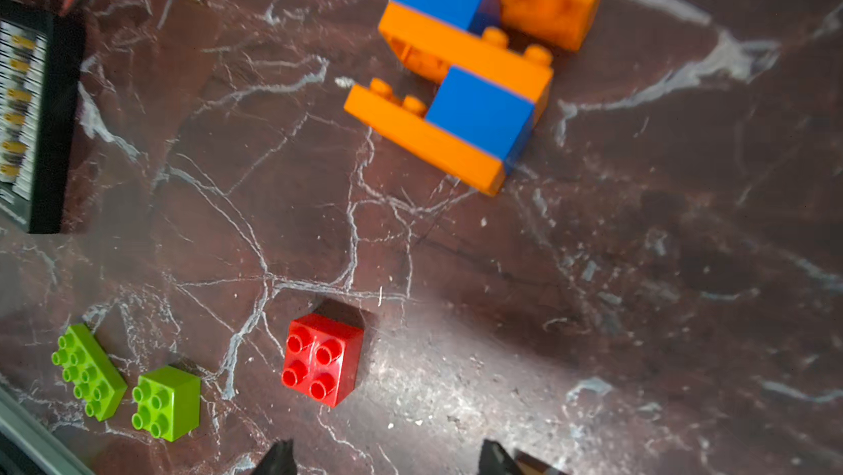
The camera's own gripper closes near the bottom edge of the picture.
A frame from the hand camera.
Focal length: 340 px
Question: What's the range from the camera to the lime square brick at pixel (167,391)?
Answer: about 204 mm

Question: Relative to the gripper, how far over to the left or right is the lime square brick at pixel (167,391)?
Answer: left by 131 mm

